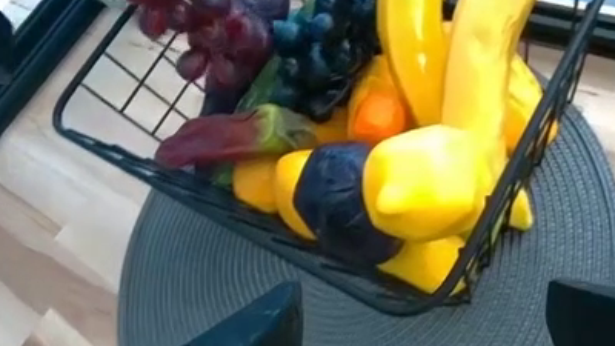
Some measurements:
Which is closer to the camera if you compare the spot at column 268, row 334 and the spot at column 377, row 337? spot at column 268, row 334
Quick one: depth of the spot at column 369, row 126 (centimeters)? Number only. 27.3
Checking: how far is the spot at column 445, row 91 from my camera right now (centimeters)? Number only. 24.7
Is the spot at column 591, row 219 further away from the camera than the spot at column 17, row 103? No
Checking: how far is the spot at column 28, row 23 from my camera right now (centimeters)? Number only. 64.7
